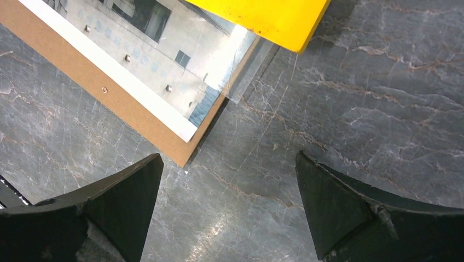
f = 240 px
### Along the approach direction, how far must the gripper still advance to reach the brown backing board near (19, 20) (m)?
0.117 m.

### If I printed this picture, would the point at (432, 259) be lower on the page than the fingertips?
Yes.

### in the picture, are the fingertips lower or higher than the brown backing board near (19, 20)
Lower.

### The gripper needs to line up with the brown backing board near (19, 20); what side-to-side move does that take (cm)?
Left by 17.7 cm.

